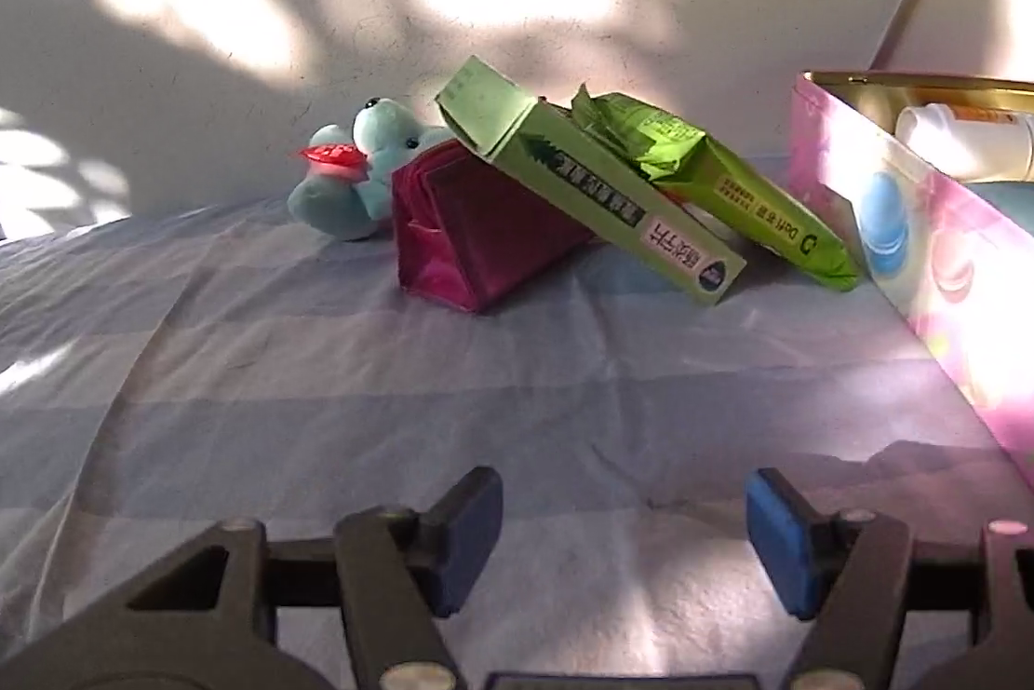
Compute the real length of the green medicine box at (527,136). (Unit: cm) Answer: roughly 14.4 centimeters
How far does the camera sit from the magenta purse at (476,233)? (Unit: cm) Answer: roughly 28.5 centimeters
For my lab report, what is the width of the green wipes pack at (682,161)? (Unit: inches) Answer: roughly 0.9 inches
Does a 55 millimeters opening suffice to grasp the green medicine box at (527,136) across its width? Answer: yes
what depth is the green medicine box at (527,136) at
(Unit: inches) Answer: roughly 8.6 inches
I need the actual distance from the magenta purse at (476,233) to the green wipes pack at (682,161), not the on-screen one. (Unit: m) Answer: roughly 0.098 meters
